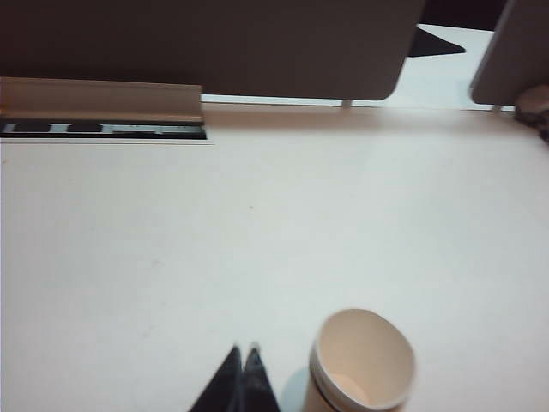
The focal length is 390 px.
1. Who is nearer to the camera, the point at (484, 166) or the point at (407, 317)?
The point at (407, 317).
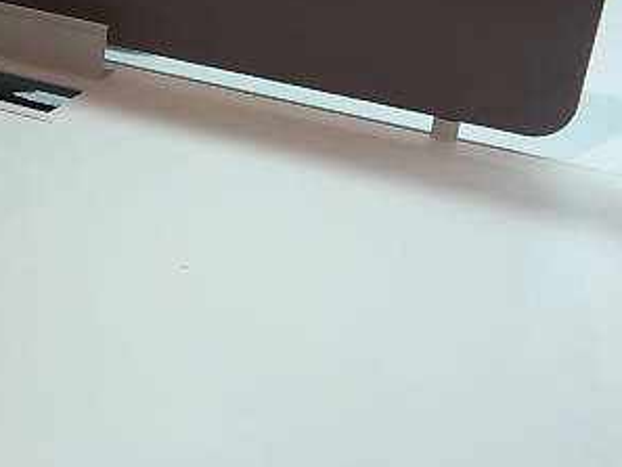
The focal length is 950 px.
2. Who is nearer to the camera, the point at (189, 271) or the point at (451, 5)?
The point at (189, 271).
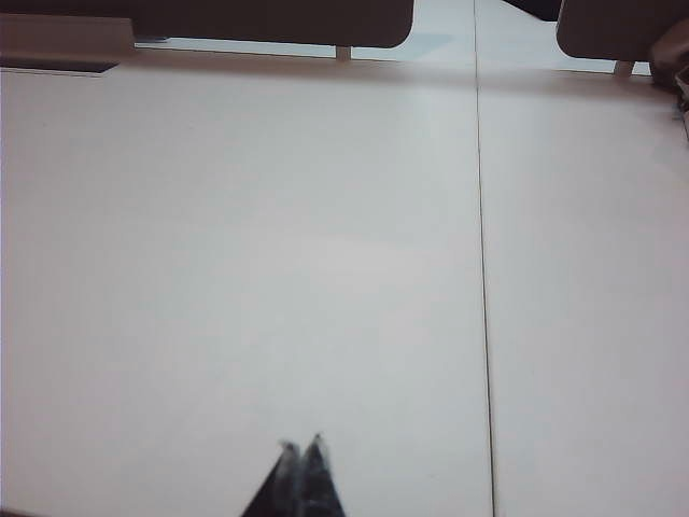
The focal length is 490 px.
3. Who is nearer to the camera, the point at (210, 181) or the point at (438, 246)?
The point at (438, 246).
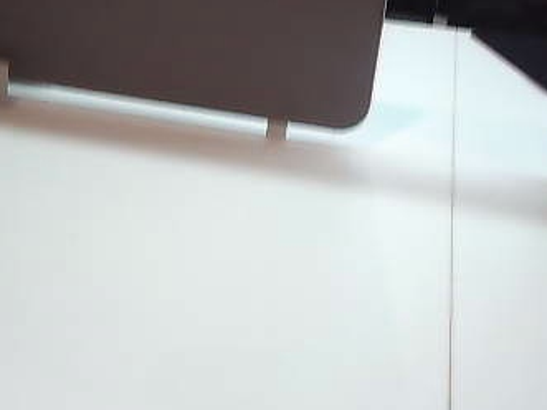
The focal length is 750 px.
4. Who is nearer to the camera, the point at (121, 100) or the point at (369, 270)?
The point at (369, 270).
